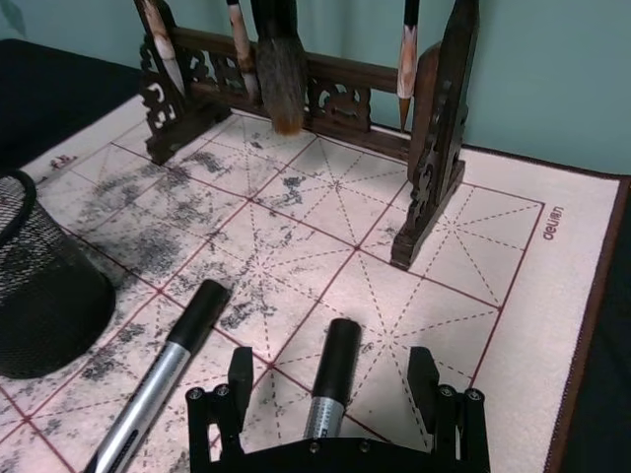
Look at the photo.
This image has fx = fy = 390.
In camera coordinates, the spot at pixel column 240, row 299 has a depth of 257 millimetres.
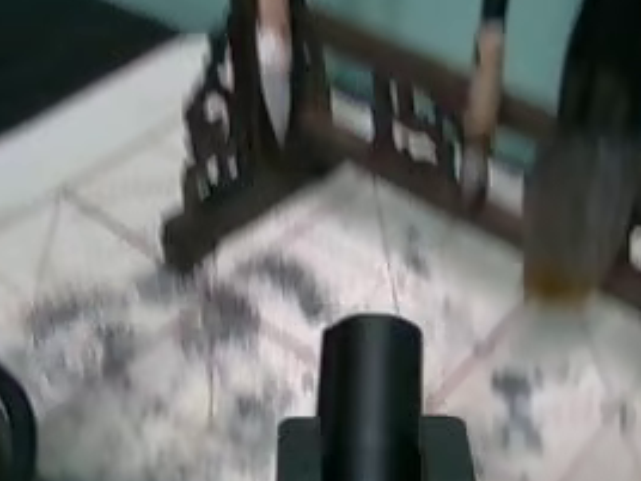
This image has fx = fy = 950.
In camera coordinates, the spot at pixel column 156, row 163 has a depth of 367 millimetres.
